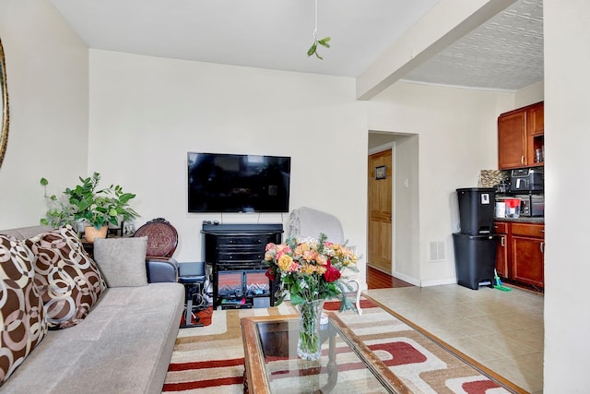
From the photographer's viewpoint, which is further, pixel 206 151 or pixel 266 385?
pixel 206 151

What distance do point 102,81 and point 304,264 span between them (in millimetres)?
3181

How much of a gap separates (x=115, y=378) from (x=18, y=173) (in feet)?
5.81

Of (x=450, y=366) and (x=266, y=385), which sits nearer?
(x=266, y=385)

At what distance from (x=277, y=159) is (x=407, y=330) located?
218 centimetres

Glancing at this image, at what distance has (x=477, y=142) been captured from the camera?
4.45 m

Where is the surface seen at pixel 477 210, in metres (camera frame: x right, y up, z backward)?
(2.37, -0.18, -4.00)

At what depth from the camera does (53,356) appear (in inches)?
50.2

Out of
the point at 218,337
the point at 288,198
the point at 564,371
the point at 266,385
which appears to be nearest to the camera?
the point at 266,385

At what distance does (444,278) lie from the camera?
169 inches

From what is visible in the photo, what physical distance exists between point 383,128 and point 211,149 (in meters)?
2.26

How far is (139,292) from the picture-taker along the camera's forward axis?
208 cm

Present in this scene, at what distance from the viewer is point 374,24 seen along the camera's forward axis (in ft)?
9.05

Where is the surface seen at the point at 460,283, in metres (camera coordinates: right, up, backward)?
(2.26, -1.18, -4.21)

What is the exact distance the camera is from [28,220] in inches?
87.0

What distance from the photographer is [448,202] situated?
4.34 metres

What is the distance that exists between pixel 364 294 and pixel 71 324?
9.71 ft

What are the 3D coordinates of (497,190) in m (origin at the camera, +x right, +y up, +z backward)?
(2.95, 0.09, -4.50)

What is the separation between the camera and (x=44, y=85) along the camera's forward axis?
240 cm

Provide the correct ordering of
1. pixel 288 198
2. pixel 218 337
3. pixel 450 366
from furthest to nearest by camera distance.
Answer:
pixel 288 198 → pixel 218 337 → pixel 450 366

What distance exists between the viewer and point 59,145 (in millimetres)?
2627

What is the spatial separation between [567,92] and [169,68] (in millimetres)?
3467

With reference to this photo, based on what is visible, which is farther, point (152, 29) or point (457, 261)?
point (457, 261)
